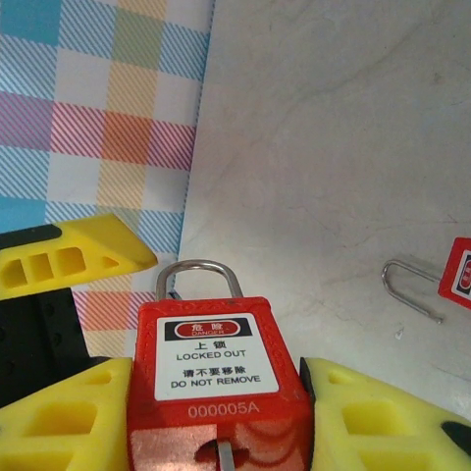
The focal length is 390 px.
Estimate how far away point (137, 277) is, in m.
0.797
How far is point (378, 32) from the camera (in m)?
0.325
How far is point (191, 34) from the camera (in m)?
0.719
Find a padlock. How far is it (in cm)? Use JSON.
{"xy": [219, 401], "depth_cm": 7.8}
